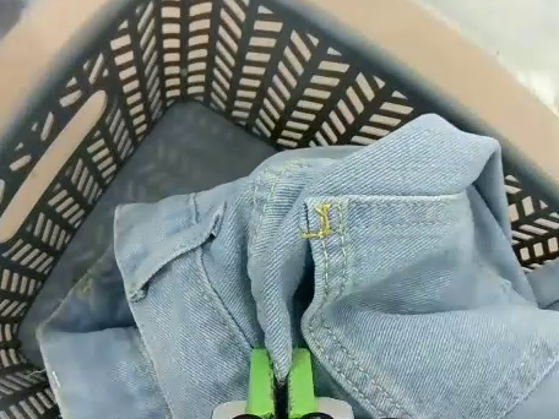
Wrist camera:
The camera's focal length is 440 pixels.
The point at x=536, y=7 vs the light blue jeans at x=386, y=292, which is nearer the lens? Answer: the light blue jeans at x=386, y=292
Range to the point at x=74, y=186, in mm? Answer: approximately 211 mm
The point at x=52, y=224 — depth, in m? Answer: approximately 0.209 m
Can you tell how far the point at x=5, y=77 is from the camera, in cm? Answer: approximately 26.0 cm
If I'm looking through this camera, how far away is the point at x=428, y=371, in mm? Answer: approximately 125 mm
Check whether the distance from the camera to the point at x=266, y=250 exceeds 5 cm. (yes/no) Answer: yes
